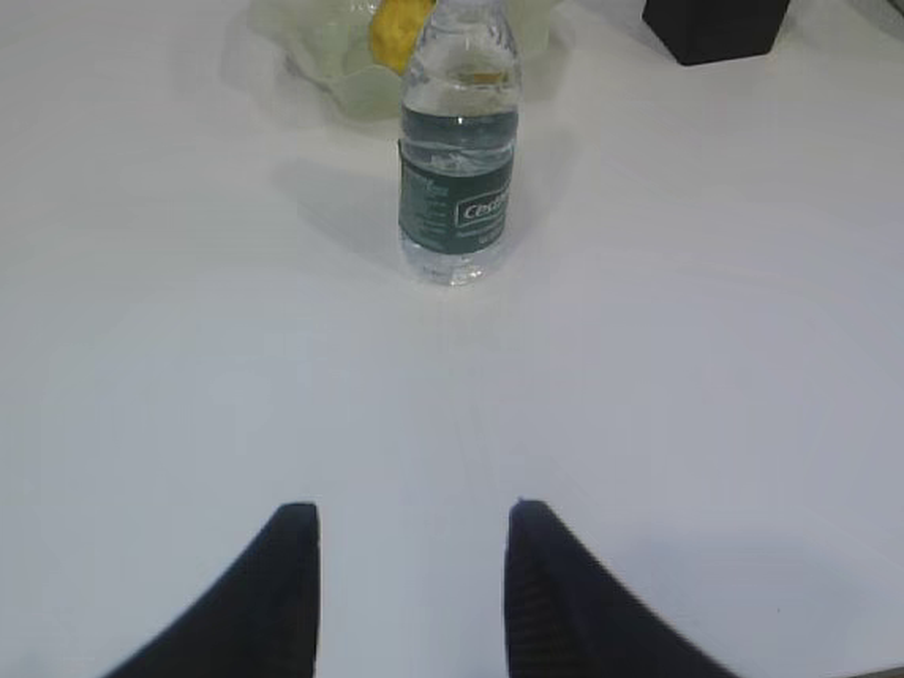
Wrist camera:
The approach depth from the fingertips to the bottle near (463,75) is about 27.2 centimetres.
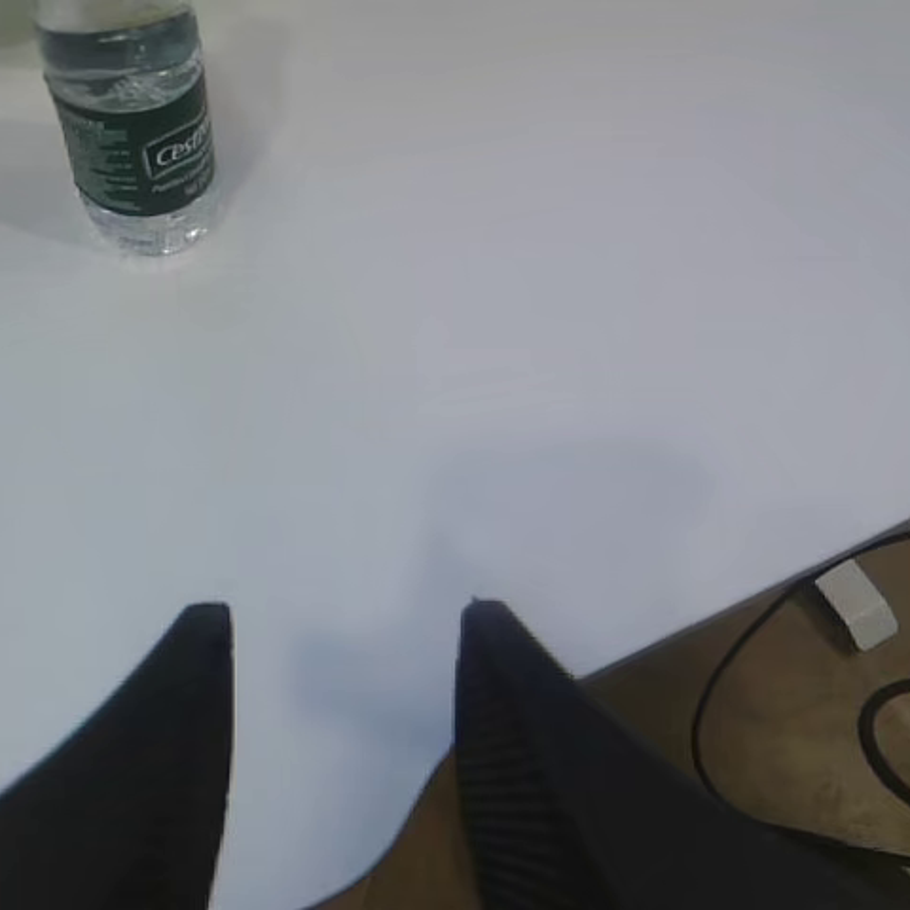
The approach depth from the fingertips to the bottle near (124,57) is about 24.9 centimetres.
